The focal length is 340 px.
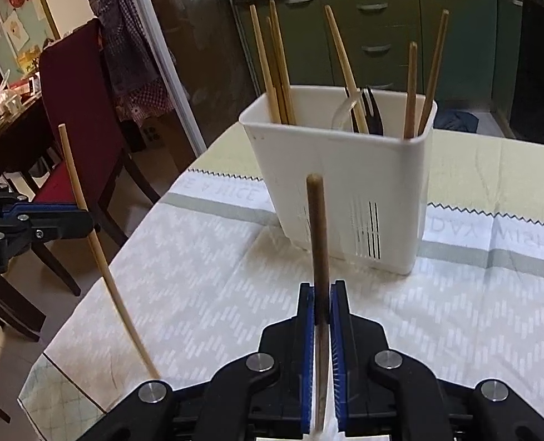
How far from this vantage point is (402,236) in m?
0.26

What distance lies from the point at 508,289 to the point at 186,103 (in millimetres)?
1086

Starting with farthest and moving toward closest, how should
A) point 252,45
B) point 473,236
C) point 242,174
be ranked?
point 252,45, point 242,174, point 473,236

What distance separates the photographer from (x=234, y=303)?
0.34m

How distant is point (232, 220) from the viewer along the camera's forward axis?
0.42 m

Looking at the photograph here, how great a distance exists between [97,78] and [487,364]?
1.40 meters

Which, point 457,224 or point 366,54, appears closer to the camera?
point 457,224

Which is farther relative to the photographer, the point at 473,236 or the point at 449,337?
the point at 473,236

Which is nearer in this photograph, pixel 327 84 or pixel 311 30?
pixel 311 30

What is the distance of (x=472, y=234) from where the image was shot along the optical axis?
1.012 ft

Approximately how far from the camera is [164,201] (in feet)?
1.61

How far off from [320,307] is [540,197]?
14.04 inches

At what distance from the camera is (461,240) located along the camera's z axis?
0.31 m

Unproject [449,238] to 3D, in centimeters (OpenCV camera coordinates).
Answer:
(17.9, 1.9, 31.4)

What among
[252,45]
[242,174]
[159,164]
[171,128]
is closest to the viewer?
[242,174]

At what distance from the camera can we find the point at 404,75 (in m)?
1.55

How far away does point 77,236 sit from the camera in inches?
7.58

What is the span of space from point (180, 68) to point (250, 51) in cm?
66.8

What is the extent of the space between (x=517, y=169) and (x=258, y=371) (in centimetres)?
42.3

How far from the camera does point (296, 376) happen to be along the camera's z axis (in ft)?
0.27

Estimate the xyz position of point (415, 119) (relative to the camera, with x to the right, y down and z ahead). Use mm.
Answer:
(103, -75, 227)

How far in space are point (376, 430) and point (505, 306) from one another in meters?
0.26

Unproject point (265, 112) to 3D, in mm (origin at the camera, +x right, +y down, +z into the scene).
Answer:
(-7, -92, 282)
